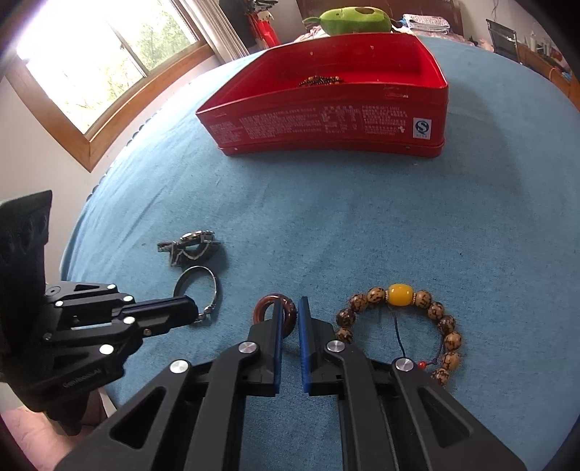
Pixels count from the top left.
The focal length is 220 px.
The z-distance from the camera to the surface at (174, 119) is 17.2 inches.
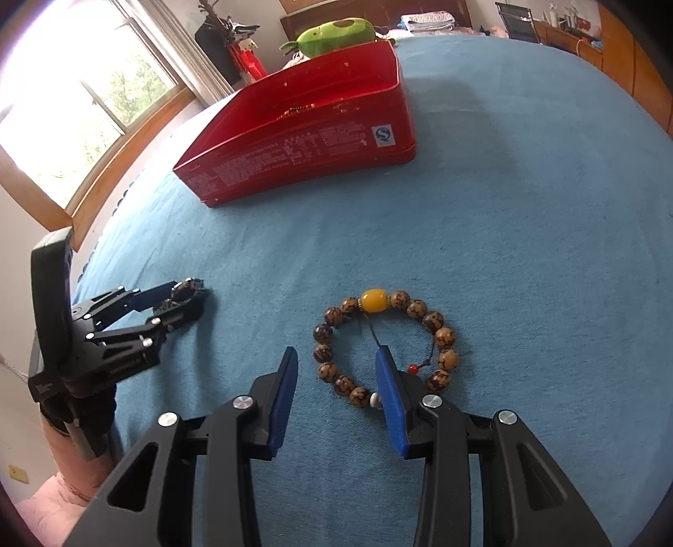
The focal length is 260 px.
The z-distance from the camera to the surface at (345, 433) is 4.9 inches.
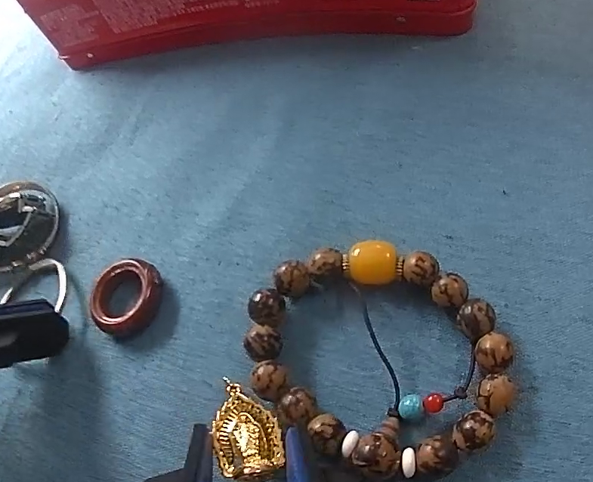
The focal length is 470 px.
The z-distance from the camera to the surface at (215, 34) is 8.8 inches.
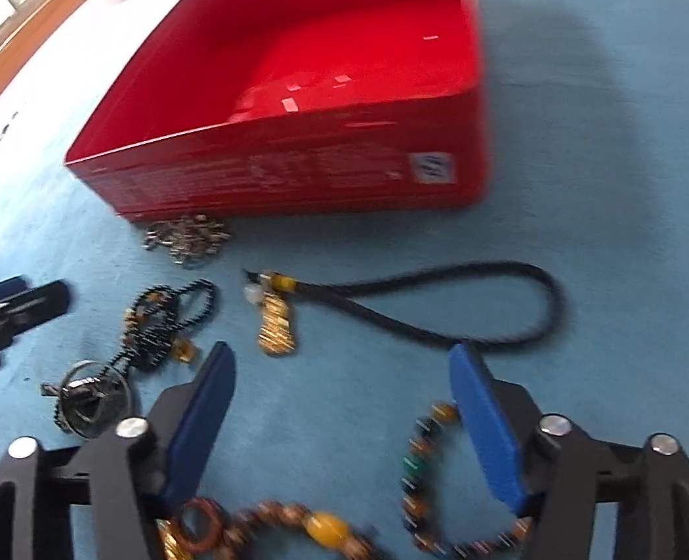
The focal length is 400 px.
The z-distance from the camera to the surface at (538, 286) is 5.8 inches.
